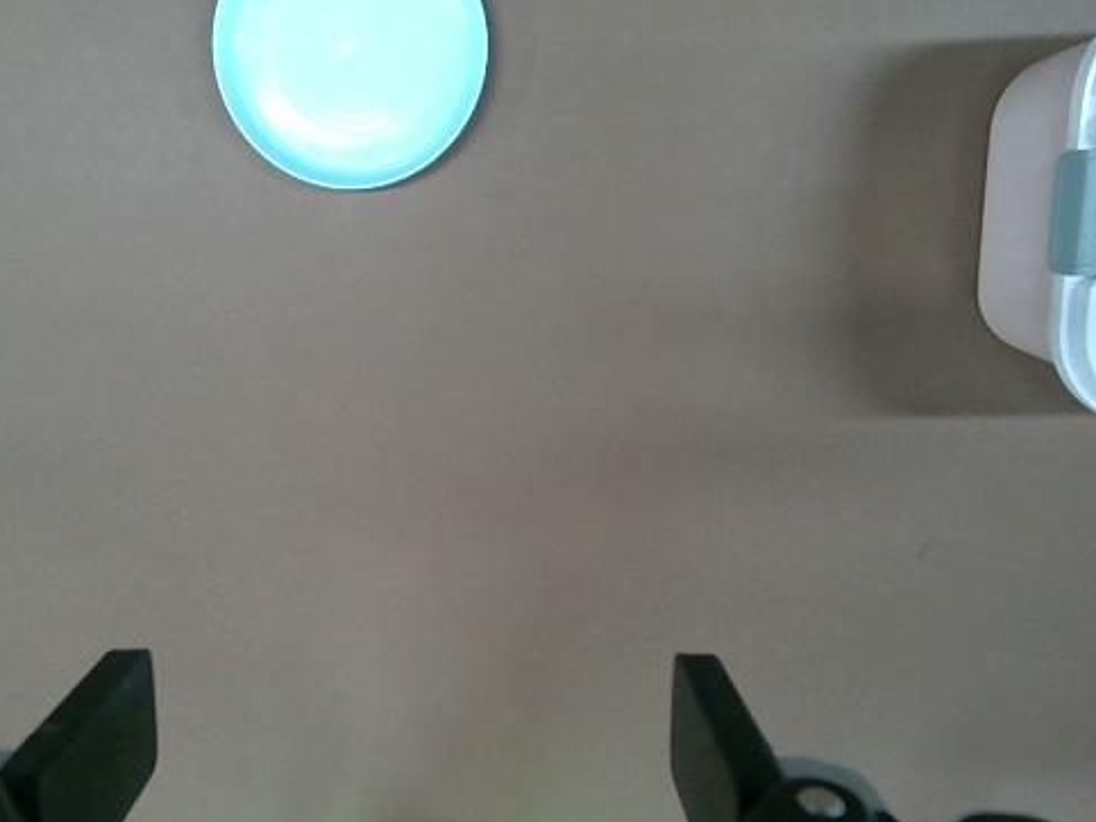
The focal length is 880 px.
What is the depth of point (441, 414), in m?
0.648
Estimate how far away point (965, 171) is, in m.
0.599
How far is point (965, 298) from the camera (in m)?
0.615
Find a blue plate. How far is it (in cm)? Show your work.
Pixel: (348, 19)
Endpoints: (214, 45), (486, 45)
Size in pixels = 486 - 214 = 272 px
Physical size: about 18.4 cm
Depth = focal length * physical size / size in pixels = 880 * 18.4 / 272 = 59.5 cm
